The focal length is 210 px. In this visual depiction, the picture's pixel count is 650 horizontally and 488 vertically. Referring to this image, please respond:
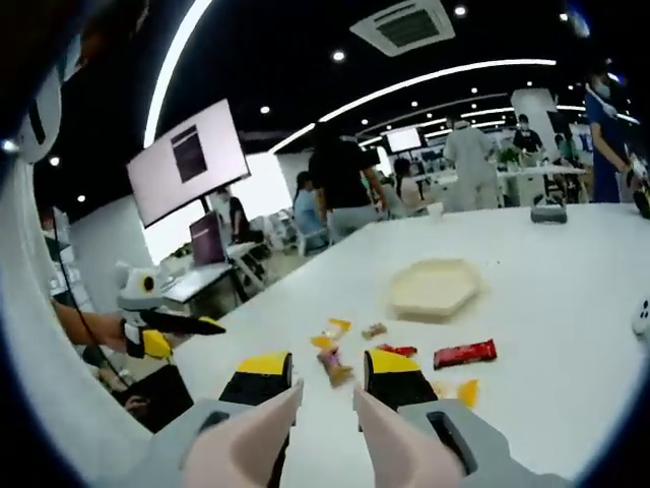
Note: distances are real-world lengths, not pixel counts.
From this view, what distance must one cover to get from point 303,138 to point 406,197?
4076 millimetres

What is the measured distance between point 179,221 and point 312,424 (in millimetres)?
4513

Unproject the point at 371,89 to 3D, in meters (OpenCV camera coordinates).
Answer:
(0.780, -3.012, 3.112)

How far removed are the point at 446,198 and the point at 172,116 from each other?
378.4 cm

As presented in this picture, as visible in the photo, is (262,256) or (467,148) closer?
(467,148)

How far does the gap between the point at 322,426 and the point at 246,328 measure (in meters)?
0.373

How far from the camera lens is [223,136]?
657 millimetres

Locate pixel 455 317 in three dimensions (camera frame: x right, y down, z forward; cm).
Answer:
(22.5, 11.7, 32.3)

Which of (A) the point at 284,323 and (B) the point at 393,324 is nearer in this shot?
(B) the point at 393,324

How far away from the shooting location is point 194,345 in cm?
48.5

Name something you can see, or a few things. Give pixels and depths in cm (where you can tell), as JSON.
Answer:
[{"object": "container", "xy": [435, 288], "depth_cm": 42.5}, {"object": "snacks", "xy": [399, 351]}]

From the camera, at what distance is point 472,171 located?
1.725m

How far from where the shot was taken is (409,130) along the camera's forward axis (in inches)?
98.71

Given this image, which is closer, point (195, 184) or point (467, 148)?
point (195, 184)

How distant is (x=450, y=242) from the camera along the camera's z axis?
2.082 feet

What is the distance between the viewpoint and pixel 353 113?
462.4 centimetres

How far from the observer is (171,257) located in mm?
2227

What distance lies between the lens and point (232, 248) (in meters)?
2.393
